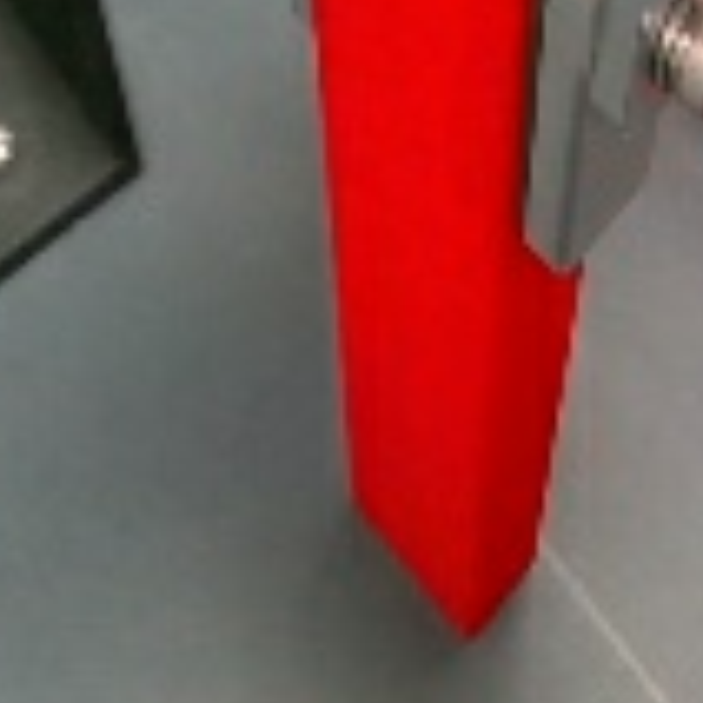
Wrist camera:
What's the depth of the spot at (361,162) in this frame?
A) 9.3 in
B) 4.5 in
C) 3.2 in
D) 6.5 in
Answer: D
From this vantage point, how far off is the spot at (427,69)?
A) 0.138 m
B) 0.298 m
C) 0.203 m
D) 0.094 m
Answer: A
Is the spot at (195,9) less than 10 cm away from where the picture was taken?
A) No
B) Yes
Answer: A
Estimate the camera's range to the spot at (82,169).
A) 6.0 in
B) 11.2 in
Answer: B
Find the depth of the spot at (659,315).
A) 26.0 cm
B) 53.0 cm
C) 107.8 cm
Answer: A
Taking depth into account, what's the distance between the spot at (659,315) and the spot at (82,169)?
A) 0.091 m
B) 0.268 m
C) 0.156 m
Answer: C
